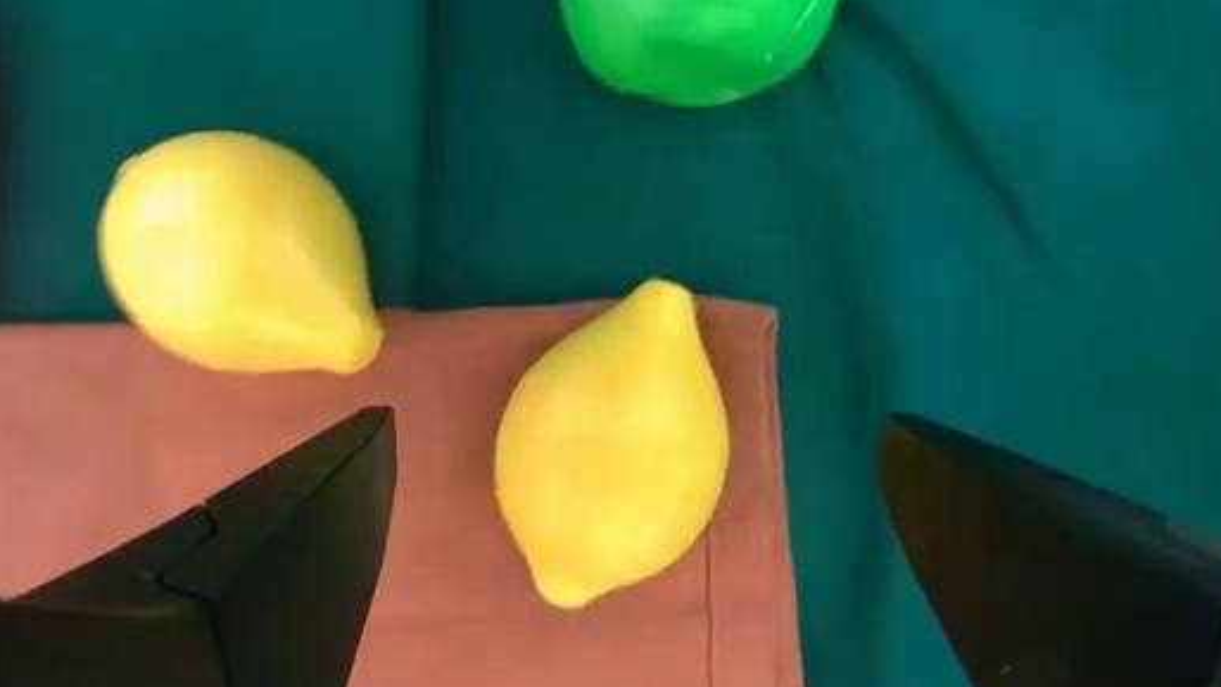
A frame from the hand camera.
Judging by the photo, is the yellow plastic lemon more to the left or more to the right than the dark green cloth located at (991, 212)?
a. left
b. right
a. left
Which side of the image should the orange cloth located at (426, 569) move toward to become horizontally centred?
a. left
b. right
b. right
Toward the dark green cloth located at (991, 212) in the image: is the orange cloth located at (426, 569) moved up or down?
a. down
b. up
b. up
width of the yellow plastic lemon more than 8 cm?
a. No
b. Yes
a. No
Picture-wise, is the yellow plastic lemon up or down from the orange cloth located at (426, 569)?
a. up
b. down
a. up
